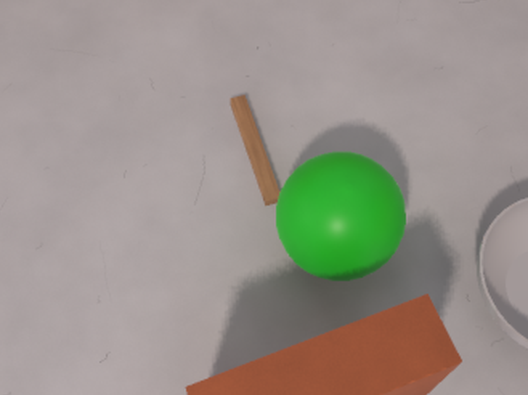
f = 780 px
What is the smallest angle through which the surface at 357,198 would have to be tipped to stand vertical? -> roughly 79 deg
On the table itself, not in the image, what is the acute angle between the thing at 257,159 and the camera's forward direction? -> roughly 21 deg
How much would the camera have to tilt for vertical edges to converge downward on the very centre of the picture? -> roughly 26 deg
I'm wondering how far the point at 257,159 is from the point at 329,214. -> roughly 8.9cm
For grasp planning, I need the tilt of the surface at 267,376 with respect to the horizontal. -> roughly 0 deg
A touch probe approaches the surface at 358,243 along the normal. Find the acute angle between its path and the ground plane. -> roughly 41 deg
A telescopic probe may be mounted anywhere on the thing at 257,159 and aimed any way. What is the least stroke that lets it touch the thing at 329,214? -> roughly 1.3cm
